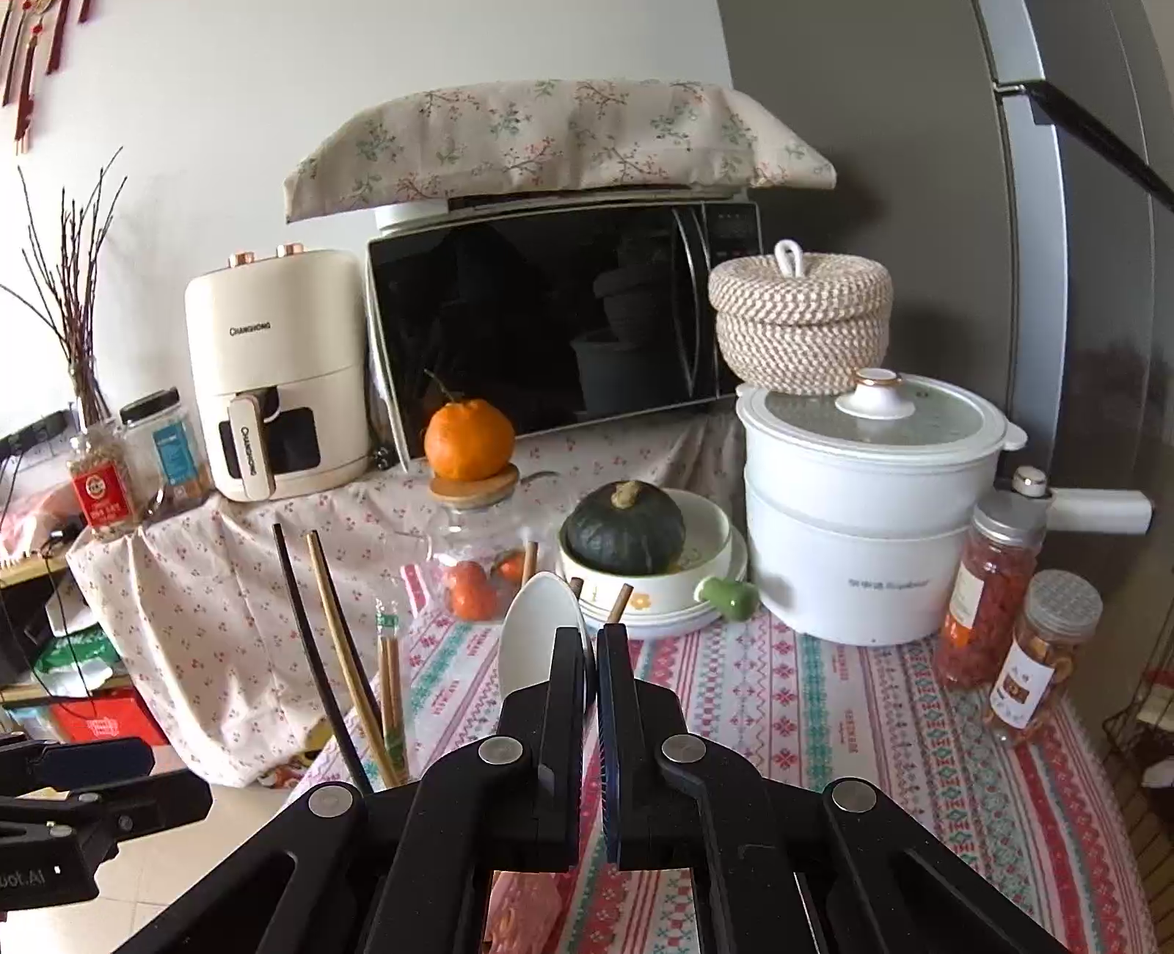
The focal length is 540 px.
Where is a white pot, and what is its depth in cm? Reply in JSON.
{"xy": [841, 588], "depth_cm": 36.9}
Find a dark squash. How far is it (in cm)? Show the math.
Pixel: (625, 528)
Opposite edges: (562, 528), (684, 528)
Size in pixels = 684 − 562 = 122 px
Actual size ≈ 10.6 cm
Depth = focal length × actual size / size in pixels = 540 × 10.6 / 122 = 46.9 cm
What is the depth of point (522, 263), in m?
0.525
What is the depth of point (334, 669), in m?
0.649
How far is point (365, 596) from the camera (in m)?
0.647
